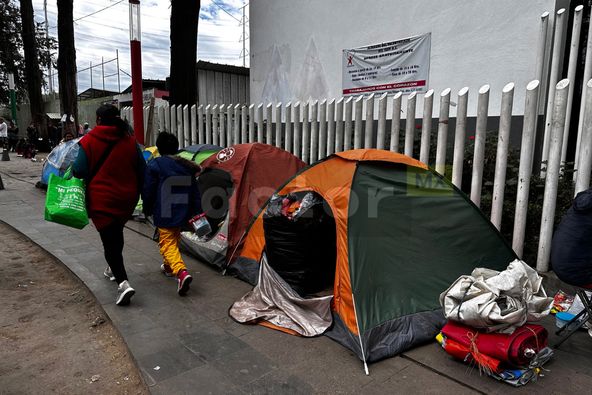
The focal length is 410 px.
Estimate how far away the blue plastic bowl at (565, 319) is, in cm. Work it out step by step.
Edge pixels: (555, 314), (580, 321)
True size ≈ 21.9 cm
Apparent size = √((580 − 555)² + (321 − 314)²) = 26 px
Distance = focal length × true size ÷ apparent size = 410 × 21.9 ÷ 26 = 345.3 cm
